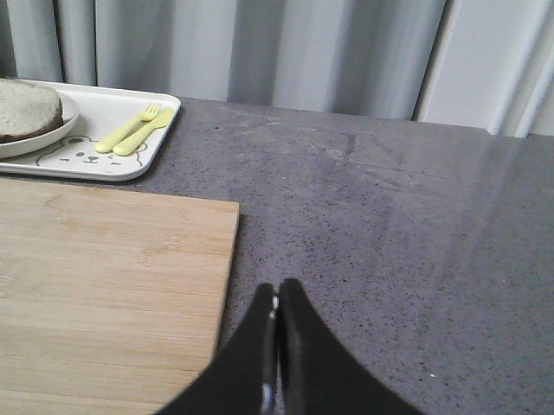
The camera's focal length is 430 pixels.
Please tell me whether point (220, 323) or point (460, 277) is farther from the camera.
point (460, 277)
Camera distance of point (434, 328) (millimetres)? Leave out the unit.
339
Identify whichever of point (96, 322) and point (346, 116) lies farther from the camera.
point (346, 116)
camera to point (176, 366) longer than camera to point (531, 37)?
nope
